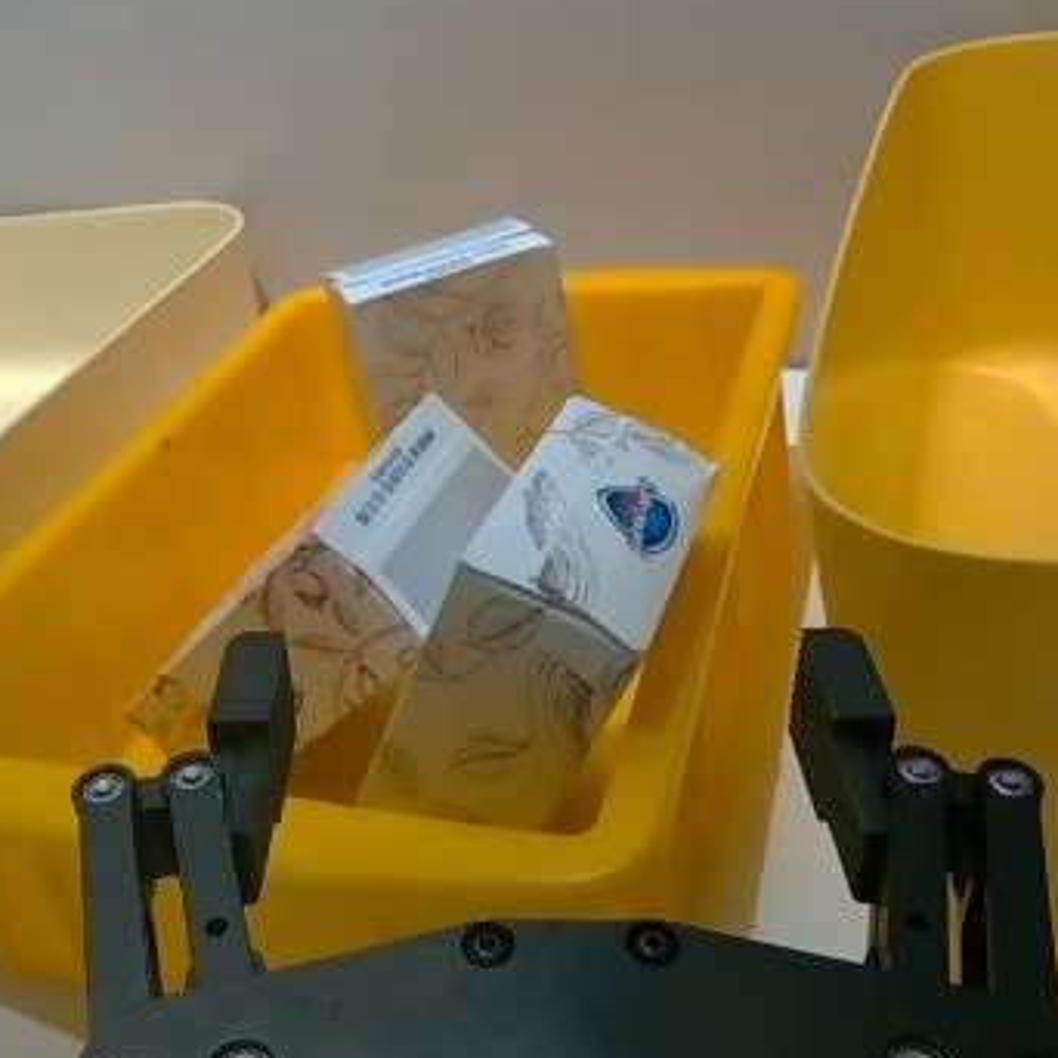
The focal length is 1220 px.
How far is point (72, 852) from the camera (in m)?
0.22
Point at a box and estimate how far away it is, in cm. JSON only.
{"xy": [567, 573], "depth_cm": 20.4}
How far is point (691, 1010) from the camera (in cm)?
11.4
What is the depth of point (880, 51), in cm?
40.4
